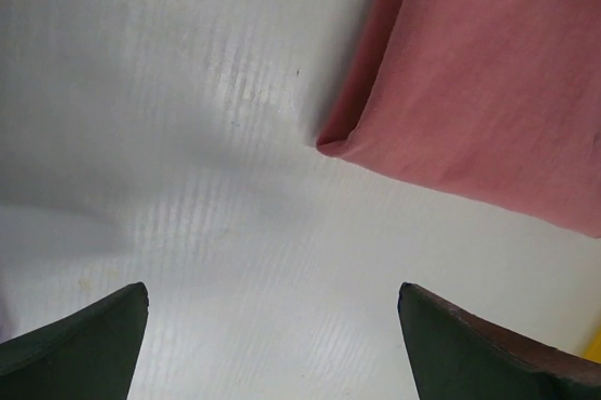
1. How much space is there between your fingertips and the pink-red cloth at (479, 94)? Use mm. Leave out the unit.
121
